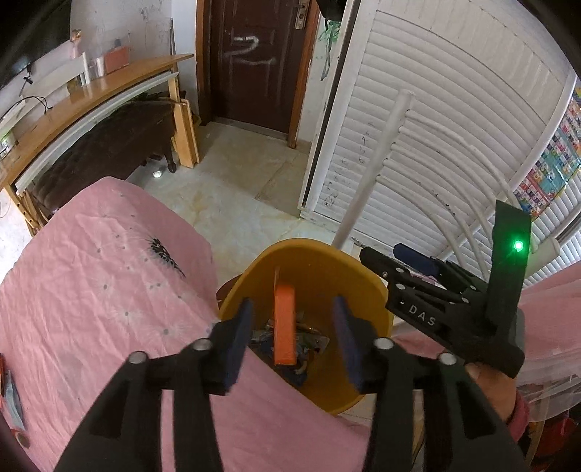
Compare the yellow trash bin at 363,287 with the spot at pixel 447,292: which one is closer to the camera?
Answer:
The spot at pixel 447,292.
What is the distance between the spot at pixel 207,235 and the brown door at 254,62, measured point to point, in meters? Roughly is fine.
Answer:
Approximately 1.23 meters.
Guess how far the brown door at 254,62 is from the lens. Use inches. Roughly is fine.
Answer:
Approximately 44 inches.
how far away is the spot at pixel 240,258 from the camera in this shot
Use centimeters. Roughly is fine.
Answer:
Approximately 100 centimeters.
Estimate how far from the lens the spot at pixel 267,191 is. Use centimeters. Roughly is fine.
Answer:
Approximately 125 centimeters.
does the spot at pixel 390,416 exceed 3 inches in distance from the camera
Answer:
No.
